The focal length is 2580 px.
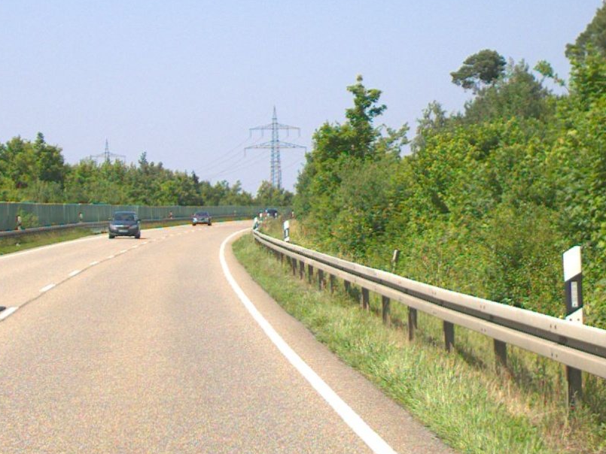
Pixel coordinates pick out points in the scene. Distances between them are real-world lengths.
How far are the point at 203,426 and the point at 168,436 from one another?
82 cm

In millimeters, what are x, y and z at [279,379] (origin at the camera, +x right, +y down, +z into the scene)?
(-208, 1377, 23303)

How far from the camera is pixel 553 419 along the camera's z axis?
18588mm

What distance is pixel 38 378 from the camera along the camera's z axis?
77.4 ft

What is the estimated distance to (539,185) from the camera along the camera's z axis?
4883 cm

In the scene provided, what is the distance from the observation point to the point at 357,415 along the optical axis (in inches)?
755

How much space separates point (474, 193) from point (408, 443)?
37.3m

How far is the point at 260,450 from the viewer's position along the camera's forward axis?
54.1ft

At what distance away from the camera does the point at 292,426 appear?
59.7 ft

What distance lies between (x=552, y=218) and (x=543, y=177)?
636 centimetres

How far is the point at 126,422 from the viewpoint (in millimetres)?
18560

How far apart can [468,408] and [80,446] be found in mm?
3263

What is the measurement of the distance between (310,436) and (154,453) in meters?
1.76

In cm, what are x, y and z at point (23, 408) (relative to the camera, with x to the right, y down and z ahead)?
(-213, 138, 1961)

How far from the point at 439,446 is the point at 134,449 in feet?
6.57

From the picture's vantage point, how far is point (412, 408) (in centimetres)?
1979

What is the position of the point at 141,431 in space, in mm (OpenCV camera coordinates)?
(-1112, 1403, 17750)

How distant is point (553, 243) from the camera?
39751mm
